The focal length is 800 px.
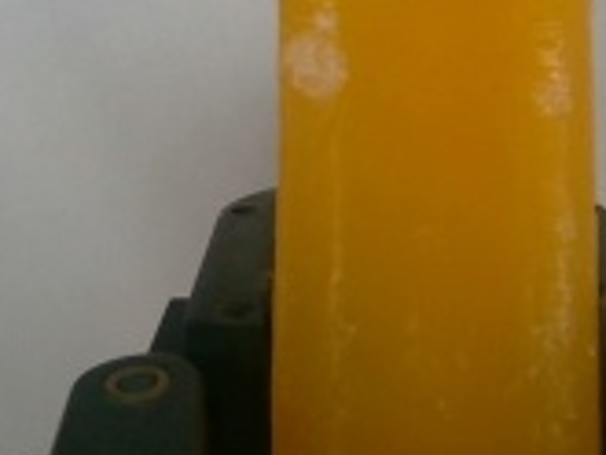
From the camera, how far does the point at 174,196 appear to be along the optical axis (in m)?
0.176

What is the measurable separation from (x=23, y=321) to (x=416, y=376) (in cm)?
12.3

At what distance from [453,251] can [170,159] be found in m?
0.115

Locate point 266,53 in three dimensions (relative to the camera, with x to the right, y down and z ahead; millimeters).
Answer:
(-8, -40, 181)

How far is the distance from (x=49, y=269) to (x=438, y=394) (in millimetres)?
123

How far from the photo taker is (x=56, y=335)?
17.2cm

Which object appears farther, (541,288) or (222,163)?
(222,163)

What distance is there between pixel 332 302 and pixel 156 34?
0.414 ft

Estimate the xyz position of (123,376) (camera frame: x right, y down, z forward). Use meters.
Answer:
(-0.016, 0.014, 0.075)

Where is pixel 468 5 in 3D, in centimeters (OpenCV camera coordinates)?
(1.5, -2.0, 7.2)

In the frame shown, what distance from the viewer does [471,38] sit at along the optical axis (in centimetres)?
7.2

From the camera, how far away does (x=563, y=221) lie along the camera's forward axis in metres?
0.072

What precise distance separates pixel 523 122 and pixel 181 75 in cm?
12.1

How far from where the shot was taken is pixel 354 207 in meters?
0.072

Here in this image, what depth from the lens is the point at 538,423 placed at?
71 millimetres

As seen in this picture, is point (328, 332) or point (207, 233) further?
point (207, 233)

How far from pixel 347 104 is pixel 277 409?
0.029 meters

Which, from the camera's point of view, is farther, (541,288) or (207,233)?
(207,233)

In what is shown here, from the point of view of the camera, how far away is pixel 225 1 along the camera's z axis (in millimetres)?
183

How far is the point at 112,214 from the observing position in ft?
0.577

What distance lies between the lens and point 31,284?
0.174 m
